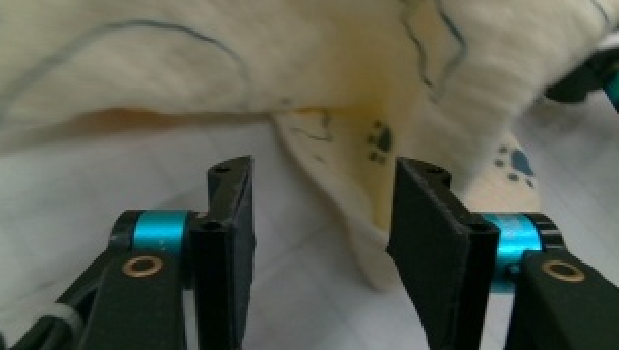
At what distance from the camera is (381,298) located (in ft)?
0.430

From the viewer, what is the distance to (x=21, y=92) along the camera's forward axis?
0.286 feet

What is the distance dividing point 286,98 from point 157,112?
40 millimetres

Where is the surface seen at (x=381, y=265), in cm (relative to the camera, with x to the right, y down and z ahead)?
(2.0, 2.6, 12.8)

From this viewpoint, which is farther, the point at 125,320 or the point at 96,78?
the point at 96,78

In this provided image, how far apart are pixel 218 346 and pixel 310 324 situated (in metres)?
0.048

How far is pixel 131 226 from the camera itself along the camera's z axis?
78mm

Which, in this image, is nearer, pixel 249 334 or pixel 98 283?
pixel 98 283

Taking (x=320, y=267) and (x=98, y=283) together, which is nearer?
(x=98, y=283)

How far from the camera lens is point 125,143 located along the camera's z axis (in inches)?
4.83

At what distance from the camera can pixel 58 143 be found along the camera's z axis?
114 mm

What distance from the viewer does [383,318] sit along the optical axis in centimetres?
12.8

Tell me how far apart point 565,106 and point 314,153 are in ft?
0.557

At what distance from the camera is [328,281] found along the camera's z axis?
12.7 centimetres

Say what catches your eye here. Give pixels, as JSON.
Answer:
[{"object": "cloth", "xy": [308, 33]}]

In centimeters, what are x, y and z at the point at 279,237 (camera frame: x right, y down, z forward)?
(-0.9, 1.8, 12.8)

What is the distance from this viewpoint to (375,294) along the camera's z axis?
0.131 m
